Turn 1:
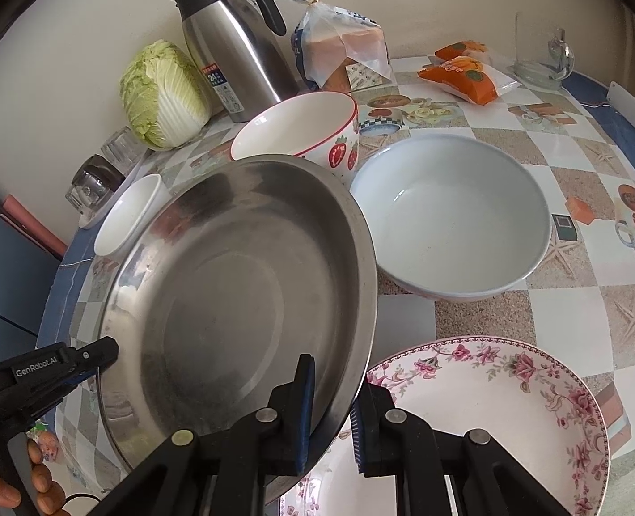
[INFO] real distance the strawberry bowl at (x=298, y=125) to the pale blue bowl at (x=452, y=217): 180 mm.
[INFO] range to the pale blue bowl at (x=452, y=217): 165 mm.
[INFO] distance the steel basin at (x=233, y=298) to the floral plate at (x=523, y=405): 193 mm.
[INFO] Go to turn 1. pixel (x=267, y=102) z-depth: 377 mm.
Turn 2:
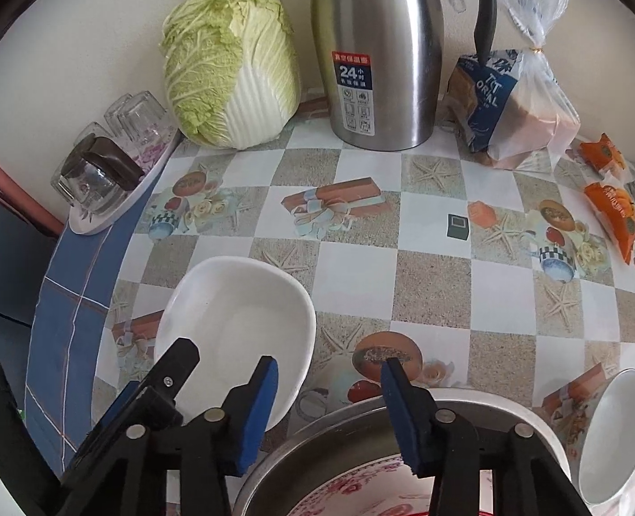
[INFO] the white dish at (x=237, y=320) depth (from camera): 226 mm.
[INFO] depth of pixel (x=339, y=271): 230 mm.
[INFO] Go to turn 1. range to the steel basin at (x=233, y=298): 179 mm.
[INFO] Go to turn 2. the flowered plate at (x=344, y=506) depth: 123 mm.
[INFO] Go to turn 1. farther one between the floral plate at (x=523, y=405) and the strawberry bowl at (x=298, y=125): The strawberry bowl.
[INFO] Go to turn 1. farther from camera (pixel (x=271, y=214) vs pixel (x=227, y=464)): Pixel (x=271, y=214).
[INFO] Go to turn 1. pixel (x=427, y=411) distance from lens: 122 mm.
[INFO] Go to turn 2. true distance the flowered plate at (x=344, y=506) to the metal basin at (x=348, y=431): 65 mm.
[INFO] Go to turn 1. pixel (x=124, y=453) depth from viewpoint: 120 mm.
